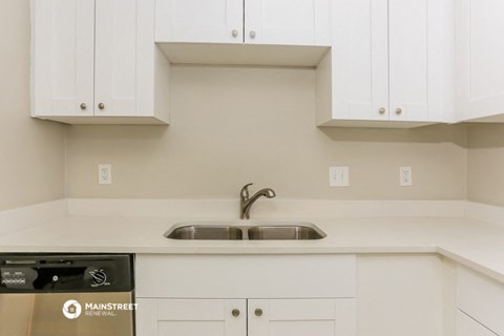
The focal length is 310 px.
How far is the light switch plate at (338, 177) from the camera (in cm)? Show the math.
Endpoints: (328, 176), (349, 176)
True size ~ 12.5 cm
Size in the image = 349 - 328 = 21 px
Distance from the camera = focal length * true size / size in the image = 310 * 12.5 / 21 = 184.5 cm
